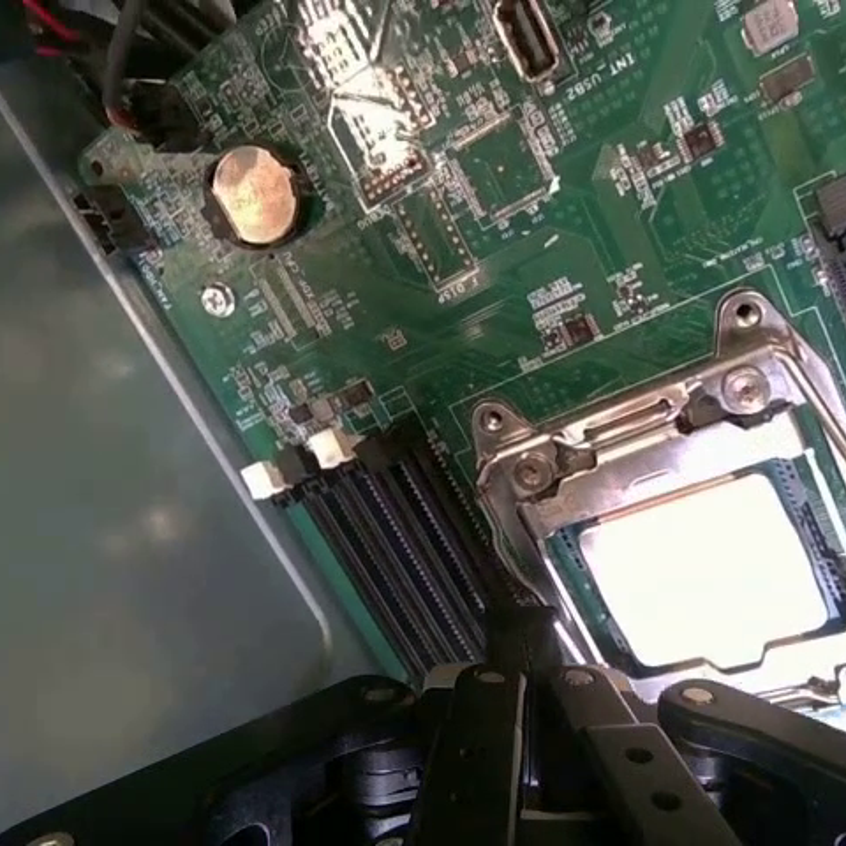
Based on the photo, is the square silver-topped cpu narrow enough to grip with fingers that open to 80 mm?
Yes
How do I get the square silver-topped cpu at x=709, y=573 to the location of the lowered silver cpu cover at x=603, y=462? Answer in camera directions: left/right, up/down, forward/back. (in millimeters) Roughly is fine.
left by 22 / up by 23 / back by 1
